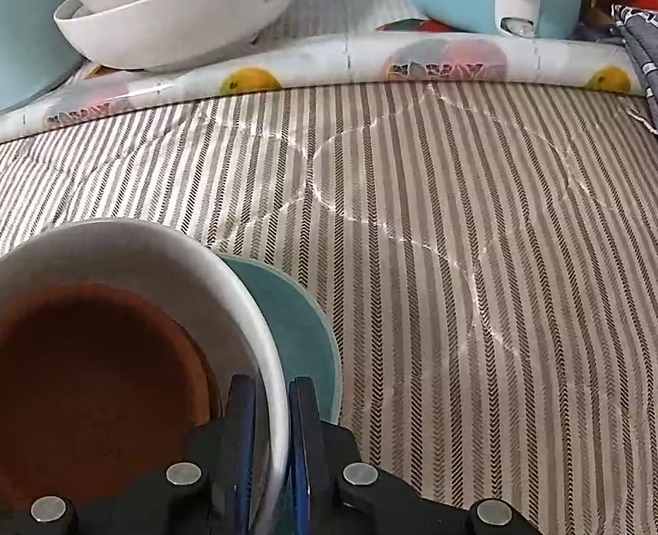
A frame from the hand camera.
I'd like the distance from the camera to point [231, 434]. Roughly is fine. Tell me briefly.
89 millimeters, roughly.
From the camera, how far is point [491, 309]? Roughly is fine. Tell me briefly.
180 millimeters, roughly.
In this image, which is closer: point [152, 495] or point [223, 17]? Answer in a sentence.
The nearer one is point [152, 495].
